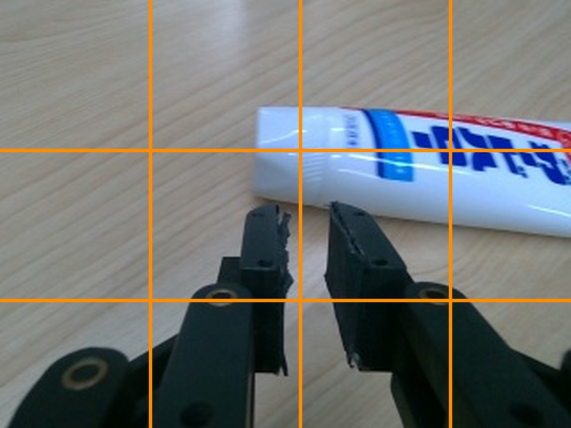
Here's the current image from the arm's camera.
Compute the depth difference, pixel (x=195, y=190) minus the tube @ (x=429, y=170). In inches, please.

1.0 in.

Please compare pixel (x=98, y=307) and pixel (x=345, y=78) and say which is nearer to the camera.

Going with pixel (x=98, y=307).

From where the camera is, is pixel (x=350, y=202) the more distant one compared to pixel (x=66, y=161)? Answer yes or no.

no

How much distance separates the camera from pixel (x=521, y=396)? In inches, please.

I'd say 2.0 in.

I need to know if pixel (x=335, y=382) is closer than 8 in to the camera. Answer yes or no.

yes

